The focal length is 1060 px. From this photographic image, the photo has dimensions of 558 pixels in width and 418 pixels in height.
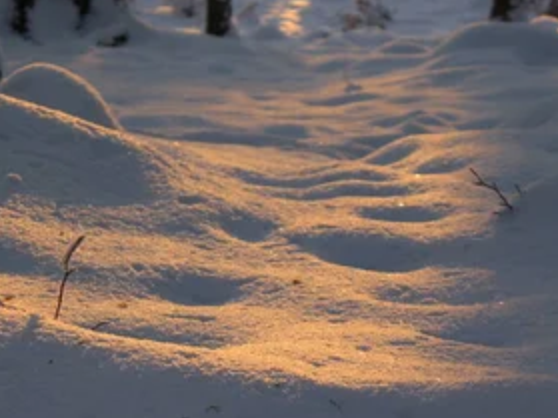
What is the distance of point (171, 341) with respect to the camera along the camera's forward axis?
2616 millimetres

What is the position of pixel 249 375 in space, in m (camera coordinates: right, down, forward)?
(-0.07, 0.37, 2.37)

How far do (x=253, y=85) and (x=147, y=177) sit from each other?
349 cm

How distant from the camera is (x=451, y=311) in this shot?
295 centimetres

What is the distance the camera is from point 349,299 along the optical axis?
304 centimetres

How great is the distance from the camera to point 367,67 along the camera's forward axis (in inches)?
322

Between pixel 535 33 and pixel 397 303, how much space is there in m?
5.11

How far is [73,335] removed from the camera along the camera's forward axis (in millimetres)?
2477

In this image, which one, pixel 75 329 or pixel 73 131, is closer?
pixel 75 329

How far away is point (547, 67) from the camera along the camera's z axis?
7.24m

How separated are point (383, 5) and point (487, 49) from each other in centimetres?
736

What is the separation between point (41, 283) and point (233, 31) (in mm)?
7590

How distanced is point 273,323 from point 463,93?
3.90 metres

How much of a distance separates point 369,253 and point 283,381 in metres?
1.20

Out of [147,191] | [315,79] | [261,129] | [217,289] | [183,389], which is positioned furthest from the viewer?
[315,79]

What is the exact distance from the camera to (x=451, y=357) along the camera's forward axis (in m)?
2.60

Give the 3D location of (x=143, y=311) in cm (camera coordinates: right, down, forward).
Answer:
(-36, 27, 281)

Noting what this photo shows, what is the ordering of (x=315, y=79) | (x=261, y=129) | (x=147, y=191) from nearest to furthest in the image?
(x=147, y=191)
(x=261, y=129)
(x=315, y=79)

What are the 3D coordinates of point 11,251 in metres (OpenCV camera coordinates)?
(-0.80, 0.13, 3.12)

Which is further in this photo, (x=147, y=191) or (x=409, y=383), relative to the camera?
(x=147, y=191)

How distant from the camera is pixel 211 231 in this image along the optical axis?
359 cm

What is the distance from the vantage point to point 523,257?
132 inches
